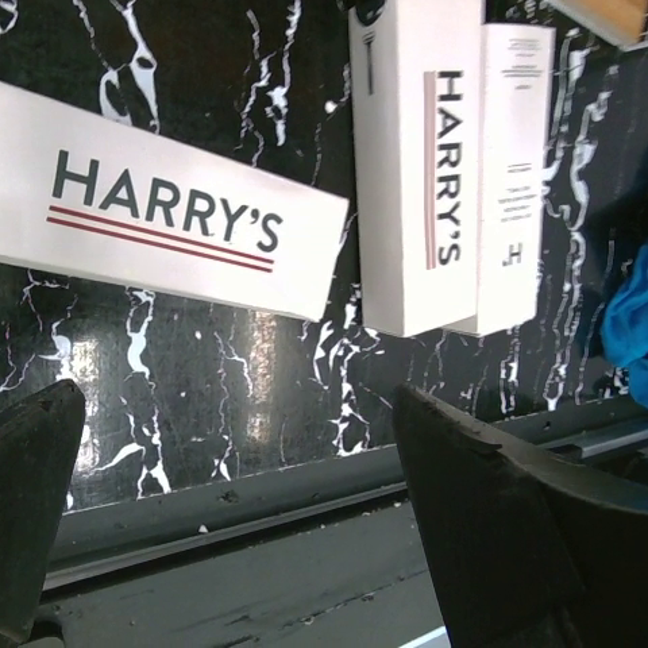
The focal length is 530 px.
Query: Estimate how far the box seen at (415,47) sits to the left or right of the gripper tips. Roughly is fine. Reply in plain English.
Result: Should be 8 centimeters to the right.
Query: Along the gripper's pointing direction, how far is the fingertip plane from the blue cloth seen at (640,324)? Roughly is fine. Reply in plain English.
Result: 20 centimeters forward.
Query: Is the blue cloth leftward or rightward of the gripper? Reply in plain English.
Result: The blue cloth? right.
